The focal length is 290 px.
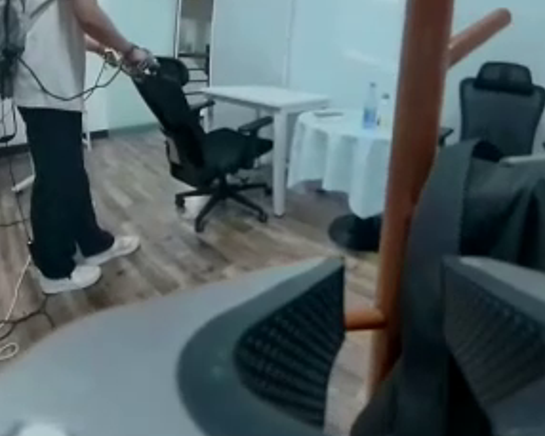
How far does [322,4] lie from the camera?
1864 mm

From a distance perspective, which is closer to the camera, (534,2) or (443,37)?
(443,37)

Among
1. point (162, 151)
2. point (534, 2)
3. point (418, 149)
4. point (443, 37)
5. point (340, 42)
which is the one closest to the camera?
point (443, 37)

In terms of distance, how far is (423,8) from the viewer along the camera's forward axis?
0.119 m

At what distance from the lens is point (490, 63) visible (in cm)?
110.9

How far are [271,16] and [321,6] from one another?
55.6 cm

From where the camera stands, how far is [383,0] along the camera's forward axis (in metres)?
1.524

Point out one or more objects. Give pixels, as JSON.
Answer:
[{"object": "person", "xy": [69, 99]}, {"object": "cloth", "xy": [431, 423]}]

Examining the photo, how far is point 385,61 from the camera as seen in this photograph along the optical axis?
1.711 m

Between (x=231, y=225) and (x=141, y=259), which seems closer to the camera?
(x=141, y=259)

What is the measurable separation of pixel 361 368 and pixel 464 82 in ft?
5.116

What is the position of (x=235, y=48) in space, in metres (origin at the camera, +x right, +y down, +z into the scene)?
(-0.482, -1.639, 2.700)

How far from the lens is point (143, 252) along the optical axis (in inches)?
71.17

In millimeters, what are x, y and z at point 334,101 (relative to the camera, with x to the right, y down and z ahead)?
(450, -906, 2136)

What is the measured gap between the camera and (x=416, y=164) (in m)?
0.166

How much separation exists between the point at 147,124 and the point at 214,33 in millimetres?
1631

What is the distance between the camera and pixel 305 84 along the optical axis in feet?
7.426

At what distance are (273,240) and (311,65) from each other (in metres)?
1.417
